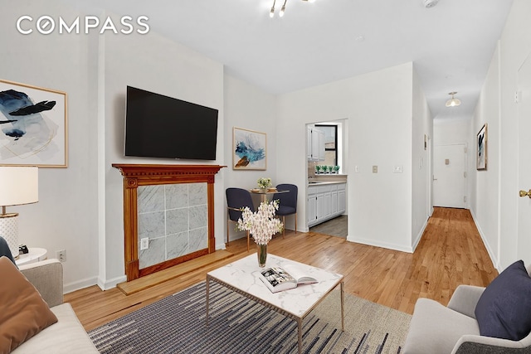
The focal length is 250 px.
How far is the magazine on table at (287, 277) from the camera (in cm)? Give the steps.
Edge pixels: (258, 277), (317, 282)
Real span ≈ 39.2 cm
Span in the image = sqrt((317 - 258)^2 + (282 - 277)^2) = 59 px
Distance from the camera = focal length * real span / span in the image = 250 * 39.2 / 59 = 166.1 cm
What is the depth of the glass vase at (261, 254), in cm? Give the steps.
Edge pixels: (262, 244), (262, 268)
Real span ≈ 17.9 cm
Span in the image = 268 - 244 = 24 px
Distance from the camera = focal length * real span / span in the image = 250 * 17.9 / 24 = 186.5 cm
